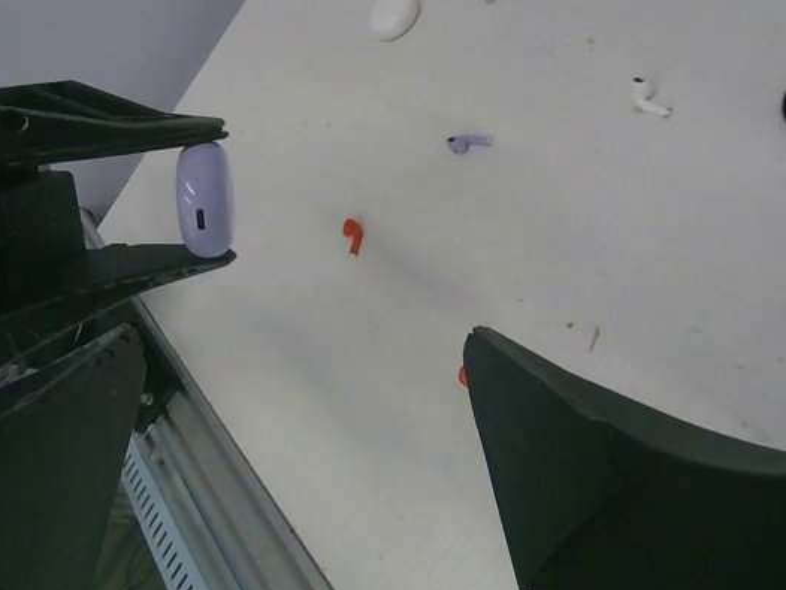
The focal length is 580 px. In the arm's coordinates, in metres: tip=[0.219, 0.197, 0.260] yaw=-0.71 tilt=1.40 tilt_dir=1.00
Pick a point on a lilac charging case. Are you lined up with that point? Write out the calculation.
Lilac charging case: at (203, 178)
Going straight down, the gripper lands at: (588, 453)
Offset right in the image: about -0.059 m
Offset up in the image: about 0.080 m
Image right, in the arm's axes = (cos(yaw), sin(yaw)) = (cos(-0.71), sin(-0.71)) = (0.758, -0.652)
Image up, in the arm's axes = (-sin(yaw), cos(yaw)) = (0.652, 0.758)
Move = offset right * image right + offset up * image up = -0.059 * (0.758, -0.652) + 0.080 * (0.652, 0.758) = (0.007, 0.099) m
Goal = tip + move = (0.219, 0.197) + (0.007, 0.099) = (0.226, 0.296) m
Distance to move = sqrt(0.007^2 + 0.099^2) = 0.099 m
Lined up (within 0.02 m)? 0.099 >= 0.02, so no
